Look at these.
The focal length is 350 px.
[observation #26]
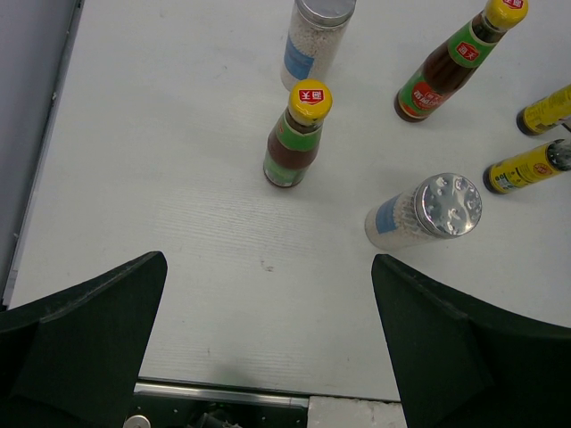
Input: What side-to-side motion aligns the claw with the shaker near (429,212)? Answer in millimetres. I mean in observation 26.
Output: right: 130
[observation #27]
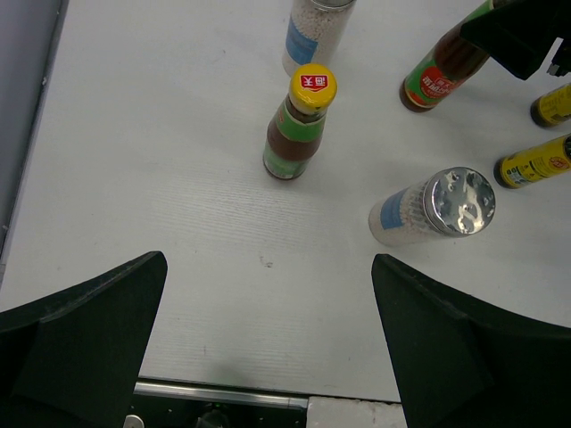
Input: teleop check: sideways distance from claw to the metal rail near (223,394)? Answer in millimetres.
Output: left: 59
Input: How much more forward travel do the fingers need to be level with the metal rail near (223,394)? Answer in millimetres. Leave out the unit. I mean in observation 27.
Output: 11
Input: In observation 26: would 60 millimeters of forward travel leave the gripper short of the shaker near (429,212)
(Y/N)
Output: Y
